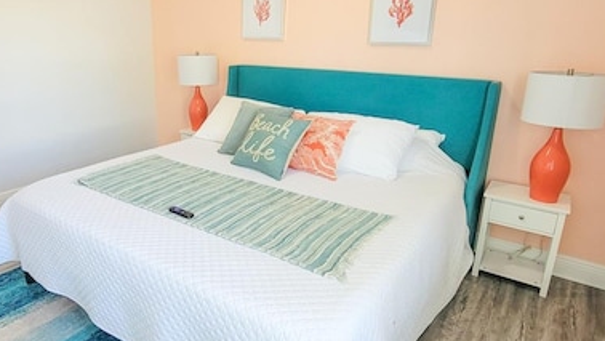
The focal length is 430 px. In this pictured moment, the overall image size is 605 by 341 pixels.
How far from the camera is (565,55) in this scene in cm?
250

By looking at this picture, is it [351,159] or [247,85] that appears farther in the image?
[247,85]

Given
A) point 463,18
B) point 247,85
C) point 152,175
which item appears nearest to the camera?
point 152,175

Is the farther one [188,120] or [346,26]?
[188,120]

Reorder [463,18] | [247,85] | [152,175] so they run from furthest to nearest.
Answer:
[247,85]
[463,18]
[152,175]

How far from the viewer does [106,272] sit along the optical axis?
1.61 metres

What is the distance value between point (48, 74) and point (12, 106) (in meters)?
0.39

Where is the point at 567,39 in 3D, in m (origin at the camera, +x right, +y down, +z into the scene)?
(1.35, -0.70, 2.48)

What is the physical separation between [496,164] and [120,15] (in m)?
3.18

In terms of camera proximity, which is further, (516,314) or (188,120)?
(188,120)

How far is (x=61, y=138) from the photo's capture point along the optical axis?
11.0 ft

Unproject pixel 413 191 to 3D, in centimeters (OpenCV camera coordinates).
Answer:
(54, 10, 229)

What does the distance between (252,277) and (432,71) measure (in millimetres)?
1970

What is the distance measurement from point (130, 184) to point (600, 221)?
8.36 ft

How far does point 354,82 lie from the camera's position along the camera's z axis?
9.80 feet

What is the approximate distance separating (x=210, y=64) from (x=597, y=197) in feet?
8.73

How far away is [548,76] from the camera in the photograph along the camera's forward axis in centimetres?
221

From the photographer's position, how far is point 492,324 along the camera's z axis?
7.53ft

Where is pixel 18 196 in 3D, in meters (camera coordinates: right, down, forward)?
(-1.43, 0.13, 1.96)

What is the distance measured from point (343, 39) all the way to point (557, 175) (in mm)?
1510

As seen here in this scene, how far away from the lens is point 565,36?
8.13 feet

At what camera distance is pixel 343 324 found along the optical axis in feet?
4.16

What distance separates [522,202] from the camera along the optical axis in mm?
2468
